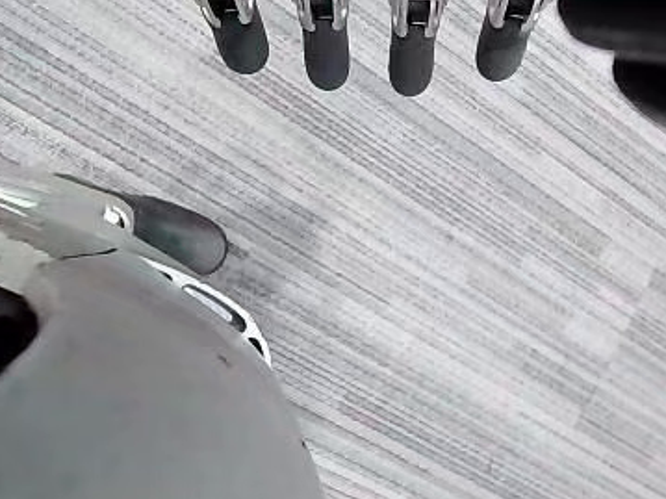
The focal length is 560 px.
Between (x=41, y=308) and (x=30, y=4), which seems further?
(x=30, y=4)

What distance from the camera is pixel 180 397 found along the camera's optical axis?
0.14m

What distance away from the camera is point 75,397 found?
121 millimetres

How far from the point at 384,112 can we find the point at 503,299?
25.1 centimetres

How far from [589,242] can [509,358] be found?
0.17 metres

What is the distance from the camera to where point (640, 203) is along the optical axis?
65.7 cm

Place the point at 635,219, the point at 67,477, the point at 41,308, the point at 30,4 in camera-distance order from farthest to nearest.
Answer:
the point at 635,219 → the point at 30,4 → the point at 41,308 → the point at 67,477

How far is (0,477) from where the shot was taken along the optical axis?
9.8 cm

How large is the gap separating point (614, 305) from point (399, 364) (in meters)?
0.28

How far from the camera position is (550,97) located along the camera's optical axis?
621 mm

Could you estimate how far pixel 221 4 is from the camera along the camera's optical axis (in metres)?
0.14

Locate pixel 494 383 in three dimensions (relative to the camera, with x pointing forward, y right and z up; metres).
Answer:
(0.644, 0.186, -0.153)

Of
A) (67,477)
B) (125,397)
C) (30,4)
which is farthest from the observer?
(30,4)

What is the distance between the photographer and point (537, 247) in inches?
25.04

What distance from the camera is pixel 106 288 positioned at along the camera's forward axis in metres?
0.17

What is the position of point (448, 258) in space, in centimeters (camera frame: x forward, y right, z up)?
(61.8, 12.8, -1.0)

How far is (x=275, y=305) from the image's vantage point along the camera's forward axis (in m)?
0.59

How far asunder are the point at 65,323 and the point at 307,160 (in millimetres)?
449

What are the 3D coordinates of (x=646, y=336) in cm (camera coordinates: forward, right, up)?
(67.4, 38.7, -10.8)

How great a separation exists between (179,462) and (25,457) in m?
0.03

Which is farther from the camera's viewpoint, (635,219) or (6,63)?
(635,219)

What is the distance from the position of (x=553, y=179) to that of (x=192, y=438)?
0.59 meters
